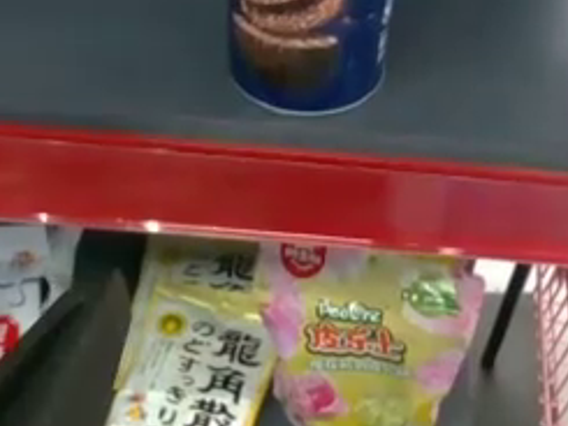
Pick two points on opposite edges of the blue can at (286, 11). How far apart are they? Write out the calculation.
True span ≈ 5.8 cm
Opposite edges: (230, 11), (390, 11)
Span in pixels = 390 - 230 = 160 px
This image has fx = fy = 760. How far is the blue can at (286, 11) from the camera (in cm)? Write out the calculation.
Depth = focal length · true span / span in pixels = 760 · 5.8 / 160 = 27.6 cm
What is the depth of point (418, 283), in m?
0.555
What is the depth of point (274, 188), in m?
0.307
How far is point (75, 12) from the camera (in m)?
0.337
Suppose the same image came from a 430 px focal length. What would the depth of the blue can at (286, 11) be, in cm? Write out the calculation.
Depth = focal length · true span / span in pixels = 430 · 5.8 / 160 = 15.6 cm
